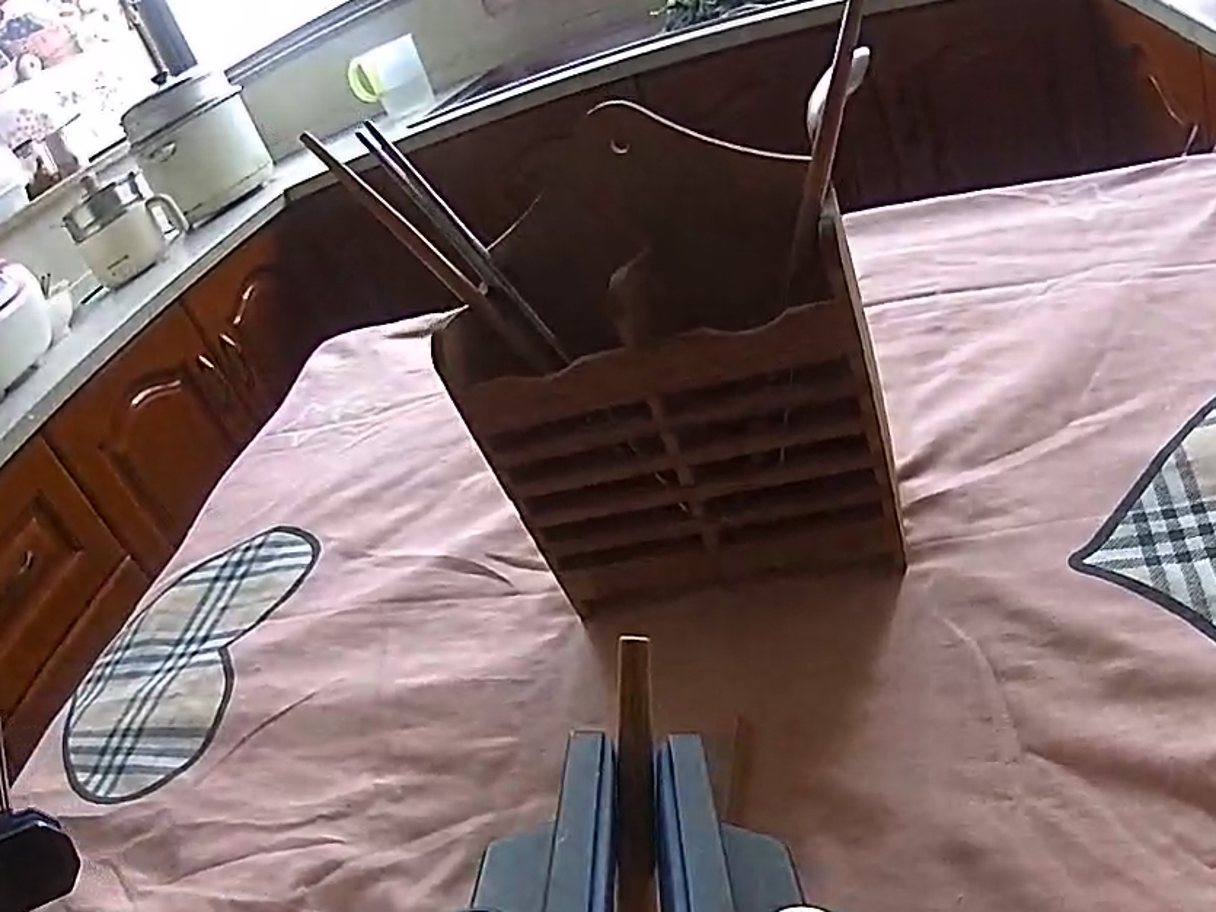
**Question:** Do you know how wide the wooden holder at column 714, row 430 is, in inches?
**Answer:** Probably around 5.8 inches.

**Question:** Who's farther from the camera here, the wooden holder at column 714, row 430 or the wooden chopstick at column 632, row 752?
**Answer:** The more distant is the wooden holder.

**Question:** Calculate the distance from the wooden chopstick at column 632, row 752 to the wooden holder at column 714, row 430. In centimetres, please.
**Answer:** About 20.4 centimetres apart.

